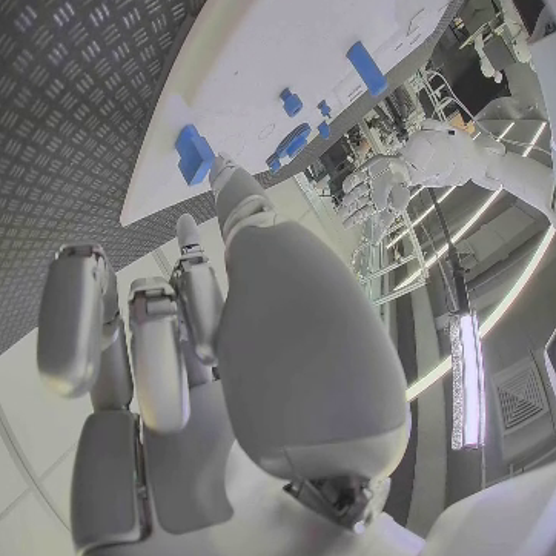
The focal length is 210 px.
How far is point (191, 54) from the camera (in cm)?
7.5
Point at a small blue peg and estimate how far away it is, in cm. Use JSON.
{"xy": [194, 155], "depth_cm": 11.8}
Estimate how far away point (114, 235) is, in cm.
18.2
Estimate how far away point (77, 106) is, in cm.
6.2
